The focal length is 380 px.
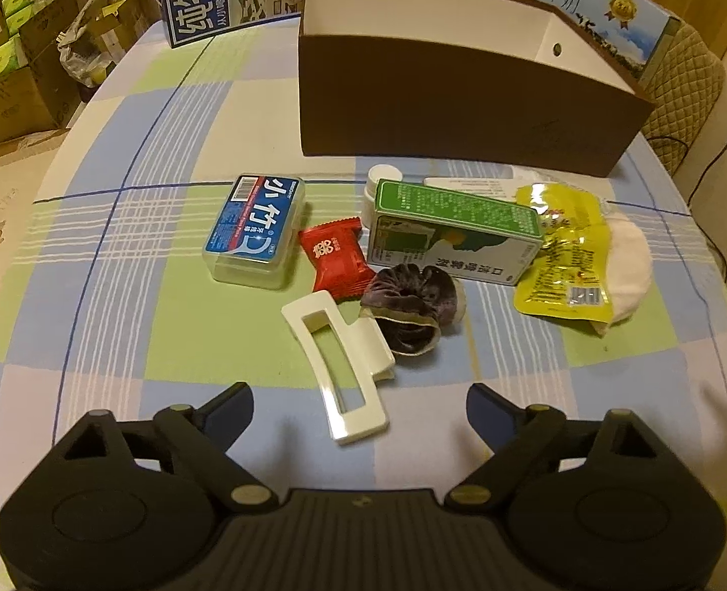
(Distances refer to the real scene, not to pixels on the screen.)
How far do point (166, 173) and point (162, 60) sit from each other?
0.861 ft

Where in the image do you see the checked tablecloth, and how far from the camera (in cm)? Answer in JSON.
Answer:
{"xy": [120, 290], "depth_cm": 24.1}

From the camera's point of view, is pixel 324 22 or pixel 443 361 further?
pixel 324 22

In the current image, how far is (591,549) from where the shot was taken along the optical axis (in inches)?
1.58

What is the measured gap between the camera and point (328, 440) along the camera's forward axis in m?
0.208

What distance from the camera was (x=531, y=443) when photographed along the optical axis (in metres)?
0.078

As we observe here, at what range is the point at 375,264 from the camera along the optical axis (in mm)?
271

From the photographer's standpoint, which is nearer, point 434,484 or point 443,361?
point 434,484

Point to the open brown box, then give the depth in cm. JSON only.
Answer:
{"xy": [451, 104], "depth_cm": 27.3}

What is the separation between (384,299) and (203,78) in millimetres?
378

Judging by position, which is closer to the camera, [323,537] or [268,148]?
[323,537]

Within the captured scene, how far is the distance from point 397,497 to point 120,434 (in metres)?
0.066

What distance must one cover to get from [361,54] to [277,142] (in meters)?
0.127

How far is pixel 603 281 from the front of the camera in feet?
0.817

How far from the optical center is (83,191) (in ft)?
0.925

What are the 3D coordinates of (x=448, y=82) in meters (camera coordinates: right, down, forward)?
(0.067, -0.166, 0.254)

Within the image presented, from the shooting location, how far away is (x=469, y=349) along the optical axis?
9.64 inches

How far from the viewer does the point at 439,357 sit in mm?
240

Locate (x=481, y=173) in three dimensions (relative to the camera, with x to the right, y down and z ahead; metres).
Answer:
(0.111, -0.115, 0.330)
